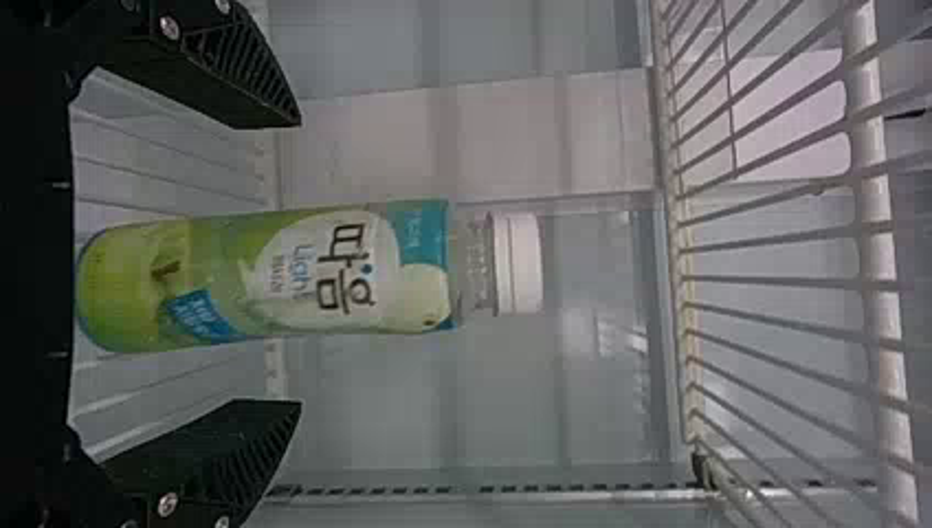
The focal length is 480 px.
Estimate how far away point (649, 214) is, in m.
0.34
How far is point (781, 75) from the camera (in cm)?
30.0
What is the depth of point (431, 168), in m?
0.33
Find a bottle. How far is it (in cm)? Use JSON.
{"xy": [398, 267], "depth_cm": 16.7}
